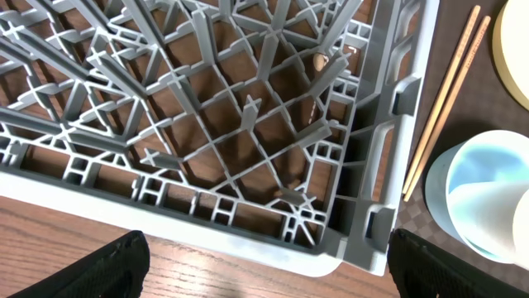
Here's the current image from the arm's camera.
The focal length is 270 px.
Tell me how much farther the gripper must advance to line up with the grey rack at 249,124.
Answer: Still 6.2 inches.
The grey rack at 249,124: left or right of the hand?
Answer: Going by the photo, left.
